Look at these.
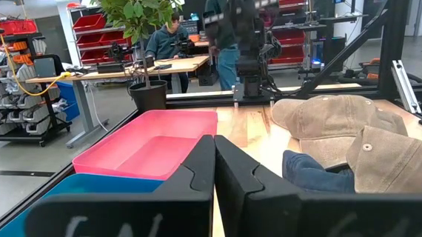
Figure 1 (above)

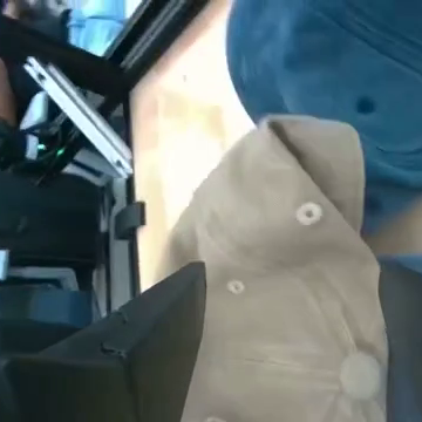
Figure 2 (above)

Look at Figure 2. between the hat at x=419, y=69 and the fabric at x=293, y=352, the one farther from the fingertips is the hat.
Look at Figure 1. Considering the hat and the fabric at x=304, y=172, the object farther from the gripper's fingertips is the hat.
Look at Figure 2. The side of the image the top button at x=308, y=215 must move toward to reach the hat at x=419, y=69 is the right.
